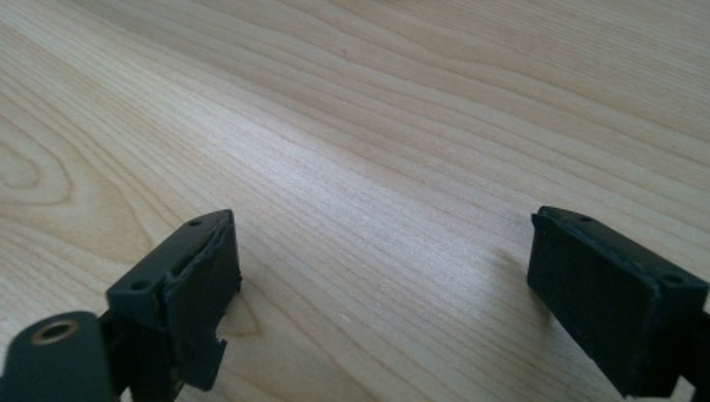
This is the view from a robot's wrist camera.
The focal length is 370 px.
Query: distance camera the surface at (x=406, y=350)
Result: Its depth is about 9.6 cm.
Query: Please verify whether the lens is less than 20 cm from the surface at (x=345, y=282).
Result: Yes.
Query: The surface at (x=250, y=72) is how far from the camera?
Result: Close to 14.0 cm.
